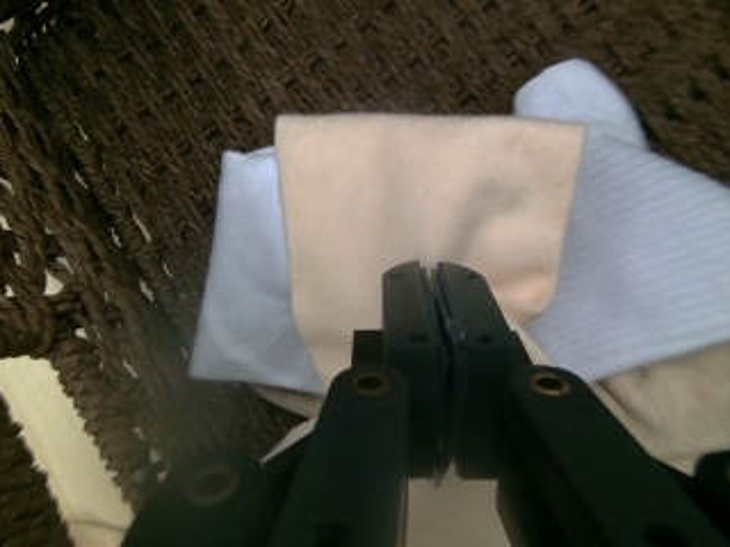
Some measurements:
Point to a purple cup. not in frame
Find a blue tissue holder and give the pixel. not in the image
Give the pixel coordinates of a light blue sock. (662,274)
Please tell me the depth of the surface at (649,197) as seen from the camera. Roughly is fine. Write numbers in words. fourteen centimetres
